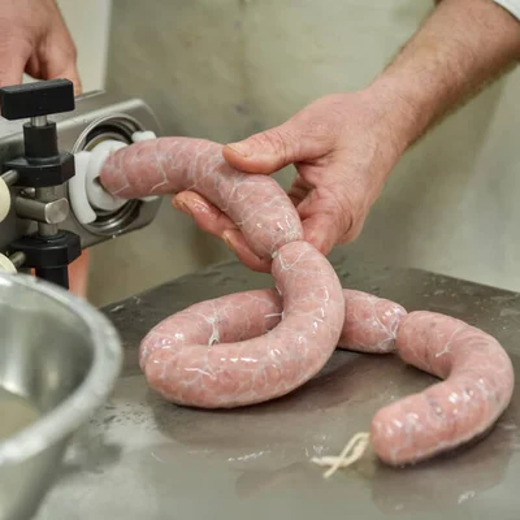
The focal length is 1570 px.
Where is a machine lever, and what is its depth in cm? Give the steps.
Position in the image: (43, 176)
Edge pixels: (35, 82), (53, 282)
Span in the image = √((53 − 35)² + (282 − 82)²) = 201 px
Actual span ≈ 13.0 cm
Distance = focal length × actual span ÷ span in the image = 1570 × 13.0 ÷ 201 = 101.5 cm
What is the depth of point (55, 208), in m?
1.020
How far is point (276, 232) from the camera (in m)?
1.045
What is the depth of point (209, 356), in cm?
96.1
